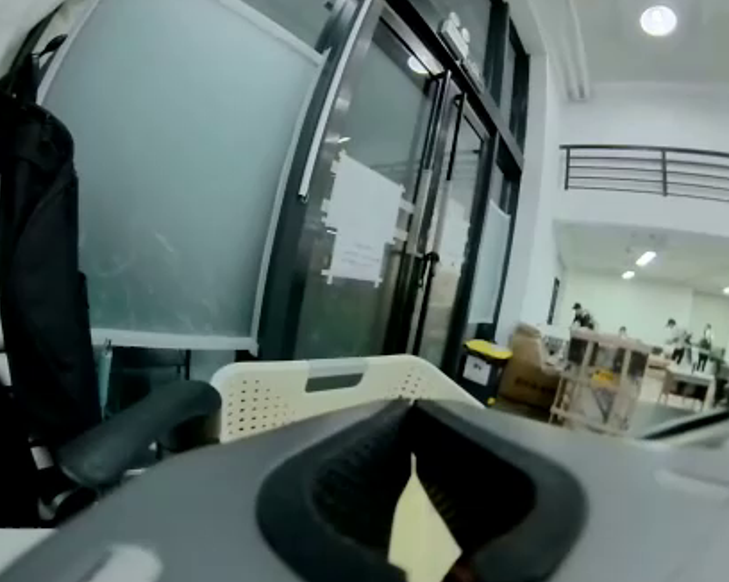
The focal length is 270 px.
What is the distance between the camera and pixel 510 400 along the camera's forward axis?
91.08 inches

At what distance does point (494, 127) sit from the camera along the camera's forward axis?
203.3 cm

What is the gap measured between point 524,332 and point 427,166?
200.9 centimetres

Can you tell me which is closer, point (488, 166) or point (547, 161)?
point (488, 166)

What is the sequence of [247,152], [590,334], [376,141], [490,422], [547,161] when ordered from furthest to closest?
[547,161], [590,334], [376,141], [247,152], [490,422]

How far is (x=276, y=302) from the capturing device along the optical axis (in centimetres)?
100.1

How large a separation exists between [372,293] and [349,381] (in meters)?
1.152

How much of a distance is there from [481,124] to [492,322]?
2.149 metres

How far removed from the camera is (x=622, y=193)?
8.710 feet

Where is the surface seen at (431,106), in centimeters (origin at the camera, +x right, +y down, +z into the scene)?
(40.8, -120.8, 148.2)

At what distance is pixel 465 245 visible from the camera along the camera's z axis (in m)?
2.100

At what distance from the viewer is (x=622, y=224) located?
266.9cm

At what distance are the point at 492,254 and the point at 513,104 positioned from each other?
2.222 m

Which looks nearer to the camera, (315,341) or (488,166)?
(315,341)

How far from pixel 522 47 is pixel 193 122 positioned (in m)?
4.352

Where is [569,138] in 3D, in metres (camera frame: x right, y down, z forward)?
(3.220, -2.434, 3.144)

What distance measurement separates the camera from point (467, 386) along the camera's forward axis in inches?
91.57

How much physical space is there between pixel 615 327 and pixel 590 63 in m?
4.607

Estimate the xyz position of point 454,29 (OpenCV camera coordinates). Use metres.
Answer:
(0.544, -1.758, 1.261)

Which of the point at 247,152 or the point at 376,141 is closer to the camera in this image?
the point at 247,152

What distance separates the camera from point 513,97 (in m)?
2.752

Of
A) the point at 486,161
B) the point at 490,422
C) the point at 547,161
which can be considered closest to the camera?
the point at 490,422

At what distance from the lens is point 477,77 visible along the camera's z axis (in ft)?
5.261
